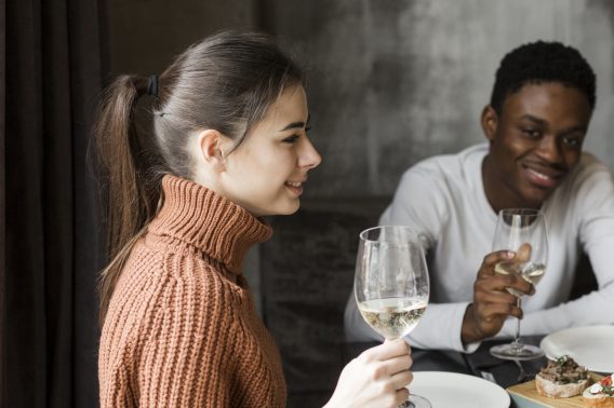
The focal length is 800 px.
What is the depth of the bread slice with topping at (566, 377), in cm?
141.1
